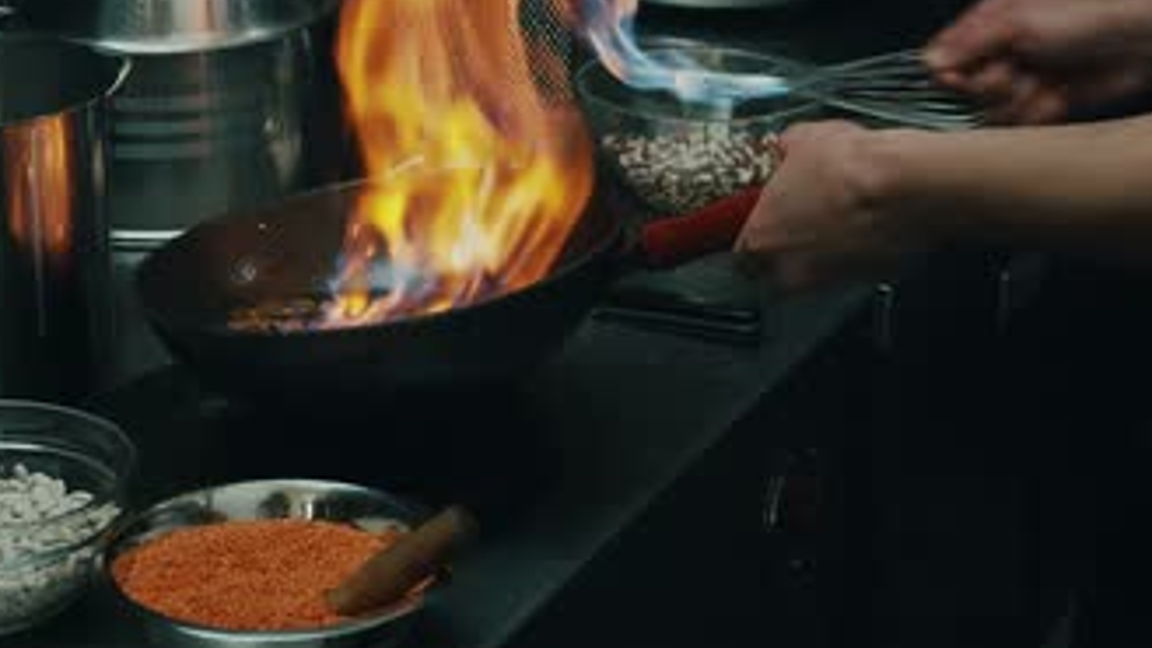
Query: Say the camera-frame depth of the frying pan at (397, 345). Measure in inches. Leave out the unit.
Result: 77.6
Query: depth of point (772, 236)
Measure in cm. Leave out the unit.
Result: 203.5
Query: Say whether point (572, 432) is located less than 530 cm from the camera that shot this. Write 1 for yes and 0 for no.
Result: 1
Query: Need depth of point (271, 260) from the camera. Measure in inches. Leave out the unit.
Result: 86.1
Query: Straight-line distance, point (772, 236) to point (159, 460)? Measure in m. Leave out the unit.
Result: 0.393
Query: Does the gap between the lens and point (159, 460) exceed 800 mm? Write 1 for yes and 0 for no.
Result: 1
